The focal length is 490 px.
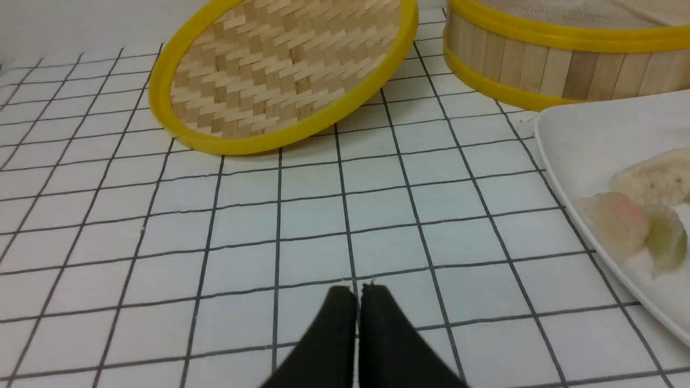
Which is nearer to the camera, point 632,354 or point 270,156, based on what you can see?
point 632,354

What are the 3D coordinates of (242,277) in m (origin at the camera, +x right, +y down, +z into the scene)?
(-0.066, 0.048, 0.305)

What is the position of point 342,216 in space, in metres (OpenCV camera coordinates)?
(-0.004, 0.012, 0.337)

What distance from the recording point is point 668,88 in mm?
370

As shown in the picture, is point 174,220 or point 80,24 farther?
point 80,24

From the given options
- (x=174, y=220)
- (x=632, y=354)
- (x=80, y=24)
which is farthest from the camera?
(x=80, y=24)

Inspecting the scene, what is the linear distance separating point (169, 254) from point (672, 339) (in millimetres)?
297

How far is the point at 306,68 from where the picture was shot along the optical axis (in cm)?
43.7

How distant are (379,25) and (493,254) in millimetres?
235

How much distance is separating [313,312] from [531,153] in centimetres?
20.9

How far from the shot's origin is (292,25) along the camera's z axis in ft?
1.539

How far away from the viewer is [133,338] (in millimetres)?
279

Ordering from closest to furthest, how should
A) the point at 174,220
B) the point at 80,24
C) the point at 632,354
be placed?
1. the point at 632,354
2. the point at 174,220
3. the point at 80,24

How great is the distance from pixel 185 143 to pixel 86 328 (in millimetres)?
170

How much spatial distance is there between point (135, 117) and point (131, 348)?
0.820ft

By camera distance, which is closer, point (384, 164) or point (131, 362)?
point (131, 362)

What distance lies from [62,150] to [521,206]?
375 mm

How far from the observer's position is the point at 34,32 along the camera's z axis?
0.538 m

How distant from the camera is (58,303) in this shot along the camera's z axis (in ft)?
0.985

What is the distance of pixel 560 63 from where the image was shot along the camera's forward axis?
37.0 cm

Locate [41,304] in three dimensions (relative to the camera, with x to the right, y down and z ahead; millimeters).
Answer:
(-188, 64, 300)

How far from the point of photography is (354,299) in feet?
0.356

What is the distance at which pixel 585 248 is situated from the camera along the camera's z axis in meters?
0.301
